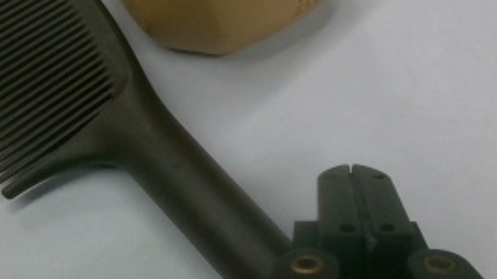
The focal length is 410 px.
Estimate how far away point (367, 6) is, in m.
0.158
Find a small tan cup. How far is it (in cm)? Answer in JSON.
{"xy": [211, 0], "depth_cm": 10.7}
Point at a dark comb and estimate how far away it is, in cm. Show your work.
Location: (30, 69)
Opposite edges: (3, 191), (144, 80)
Apparent span = √((144 − 3)² + (191 − 80)²) = 179 px
Actual span ≈ 4.5 cm
Depth = focal length × actual span ÷ apparent span = 410 × 4.5 ÷ 179 = 10.3 cm
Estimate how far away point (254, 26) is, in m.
0.124
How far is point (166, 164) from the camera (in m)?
0.103
